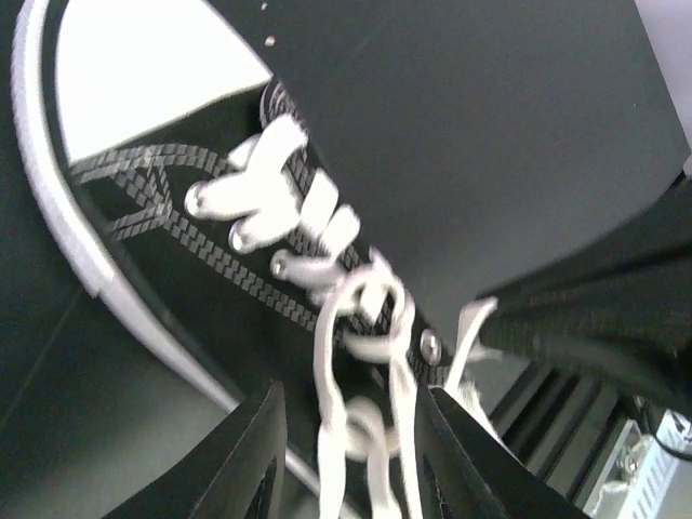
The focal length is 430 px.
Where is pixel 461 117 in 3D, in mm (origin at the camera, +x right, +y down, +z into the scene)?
(72, -91, 266)

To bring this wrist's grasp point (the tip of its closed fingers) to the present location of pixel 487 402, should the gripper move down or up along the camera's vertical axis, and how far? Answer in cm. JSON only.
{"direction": "down", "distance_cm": 4.7}

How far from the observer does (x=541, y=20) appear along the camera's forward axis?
347mm

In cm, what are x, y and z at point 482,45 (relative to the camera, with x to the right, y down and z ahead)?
(9.4, -15.1, 29.3)

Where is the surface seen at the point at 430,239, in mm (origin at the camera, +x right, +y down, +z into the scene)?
(46, -13, 233)

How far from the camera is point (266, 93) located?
0.455ft

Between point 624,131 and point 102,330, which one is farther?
point 624,131

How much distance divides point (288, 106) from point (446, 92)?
148mm

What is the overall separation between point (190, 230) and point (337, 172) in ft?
0.309

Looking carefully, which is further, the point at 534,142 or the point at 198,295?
the point at 534,142

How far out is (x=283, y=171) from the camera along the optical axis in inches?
5.21

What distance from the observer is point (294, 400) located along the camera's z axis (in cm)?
14.4

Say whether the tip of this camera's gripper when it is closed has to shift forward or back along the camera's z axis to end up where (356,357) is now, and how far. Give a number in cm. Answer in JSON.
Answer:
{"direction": "forward", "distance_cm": 4.3}

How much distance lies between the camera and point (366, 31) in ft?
0.758

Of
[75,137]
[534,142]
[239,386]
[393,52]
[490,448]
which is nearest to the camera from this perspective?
[490,448]

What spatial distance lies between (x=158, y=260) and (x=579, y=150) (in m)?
0.346

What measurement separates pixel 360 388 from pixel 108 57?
0.404 ft

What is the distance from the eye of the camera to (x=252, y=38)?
0.623ft

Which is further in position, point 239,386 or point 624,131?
point 624,131

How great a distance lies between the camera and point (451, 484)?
0.064 meters

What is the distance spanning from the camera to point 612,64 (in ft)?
1.369

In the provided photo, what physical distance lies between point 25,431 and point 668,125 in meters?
0.618

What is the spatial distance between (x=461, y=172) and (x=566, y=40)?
0.214 metres

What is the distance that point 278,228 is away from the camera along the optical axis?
0.436 ft

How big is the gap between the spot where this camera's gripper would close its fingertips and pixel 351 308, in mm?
41

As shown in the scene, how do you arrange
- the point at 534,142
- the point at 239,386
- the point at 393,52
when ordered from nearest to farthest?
the point at 239,386 < the point at 393,52 < the point at 534,142

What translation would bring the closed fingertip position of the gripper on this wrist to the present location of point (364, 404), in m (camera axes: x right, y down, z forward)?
(0.005, 0.013, 0.043)
